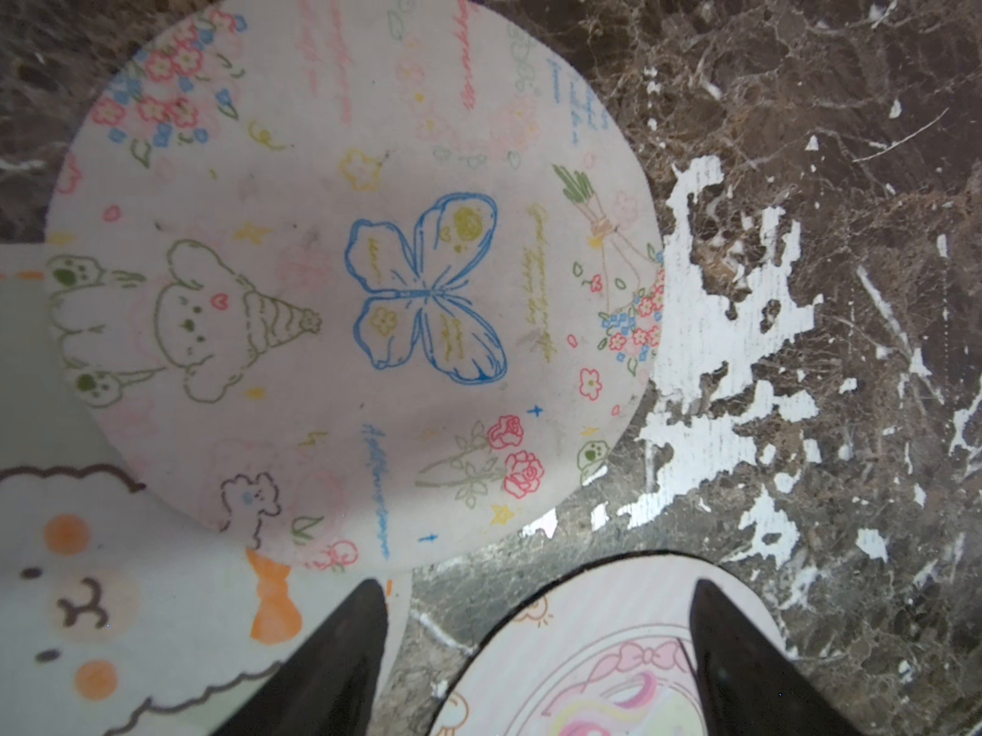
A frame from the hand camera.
To be in line with the sheep coaster near (86,606), the fingertips should slide 5.0 in left.
The gripper's remaining advance to be level with the sheep coaster near (86,606) is 0.5 in.
Aligning the claw with the floral coaster near (355,286) in the gripper's frame takes 2.2 in left and 2.0 in up.
The in-plane displacement between the gripper axis and the round unicorn coaster near (597,670) amounts to 0.9 in right and 3.5 in down.
In the end effector frame, the vertical misalignment between the approach axis and the sheep coaster near (86,606) is 0.8 in down.
Depth-wise, along the approach, the floral coaster near (355,286) lies in front of the fingers by 2.4 in.
